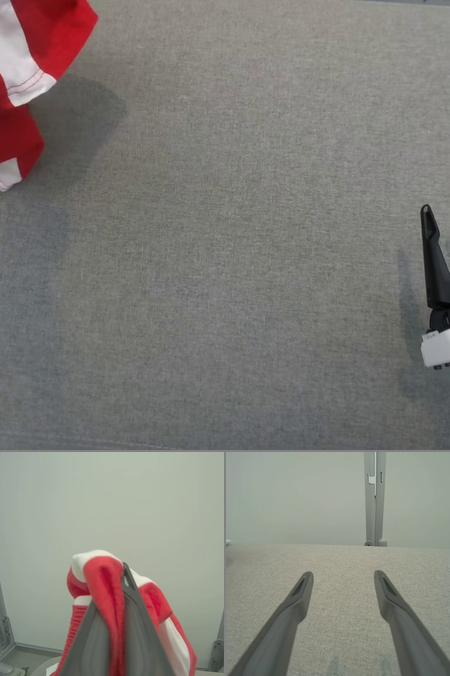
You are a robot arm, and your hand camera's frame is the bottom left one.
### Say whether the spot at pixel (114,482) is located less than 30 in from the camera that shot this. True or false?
true

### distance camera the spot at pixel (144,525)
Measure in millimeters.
I'd estimate 532 mm.

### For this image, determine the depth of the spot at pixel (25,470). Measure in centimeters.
It's about 54.1 cm away.

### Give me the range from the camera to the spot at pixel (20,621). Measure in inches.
About 29.4 in from the camera.

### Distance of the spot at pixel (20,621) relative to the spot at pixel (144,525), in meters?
About 0.737 m, straight-line.

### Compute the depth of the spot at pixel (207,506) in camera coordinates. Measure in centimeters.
Its depth is about 48.5 cm.

